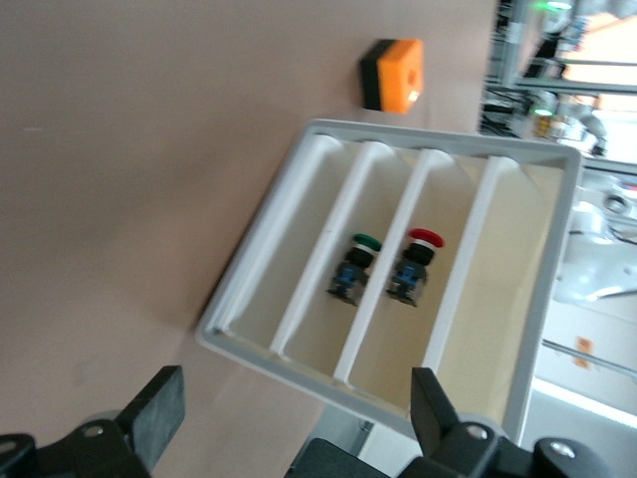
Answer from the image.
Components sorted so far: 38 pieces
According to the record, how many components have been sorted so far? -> According to the record, 38 pieces have been sorted so far.
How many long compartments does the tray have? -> The tray has four long compartments.
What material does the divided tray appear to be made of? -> It appears to be made of plastic.
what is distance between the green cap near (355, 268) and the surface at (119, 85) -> 283 mm
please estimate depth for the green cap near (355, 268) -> 436 mm
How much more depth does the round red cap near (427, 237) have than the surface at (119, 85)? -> 144 mm
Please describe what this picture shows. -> A pale divided tray holding two push-button components rests on a light brown surface beside a small orange and black object, with black gripper parts visible along the bottom edge and equipment in the background.
